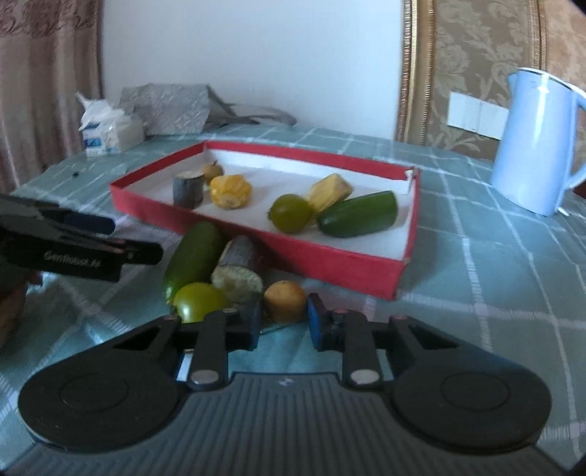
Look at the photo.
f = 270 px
The distance between the lens and the cucumber near column 369, row 214 is 22.9 cm.
The cucumber near column 369, row 214 has a width of 3.3 cm.
